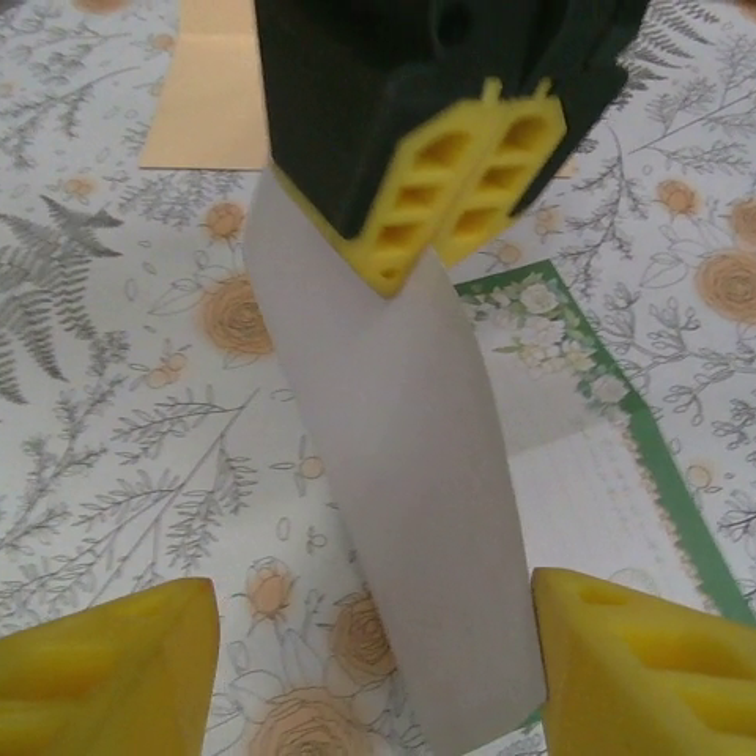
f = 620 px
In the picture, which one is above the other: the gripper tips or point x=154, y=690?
the gripper tips
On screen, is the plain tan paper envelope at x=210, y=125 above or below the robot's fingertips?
above
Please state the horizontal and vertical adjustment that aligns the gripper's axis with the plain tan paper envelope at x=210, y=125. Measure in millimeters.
81 millimeters left, then 51 millimeters up
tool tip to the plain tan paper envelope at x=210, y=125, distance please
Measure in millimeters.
roughly 301 millimeters
